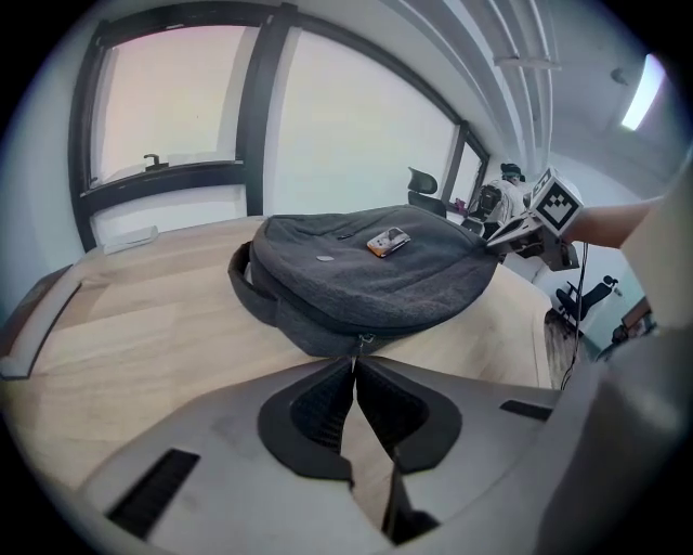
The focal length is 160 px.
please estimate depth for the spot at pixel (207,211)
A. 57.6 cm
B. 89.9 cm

A. 57.6 cm

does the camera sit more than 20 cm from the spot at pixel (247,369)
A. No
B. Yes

A. No

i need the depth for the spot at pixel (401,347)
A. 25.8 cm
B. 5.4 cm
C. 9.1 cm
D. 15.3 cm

D. 15.3 cm

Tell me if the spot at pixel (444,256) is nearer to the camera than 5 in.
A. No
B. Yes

A. No

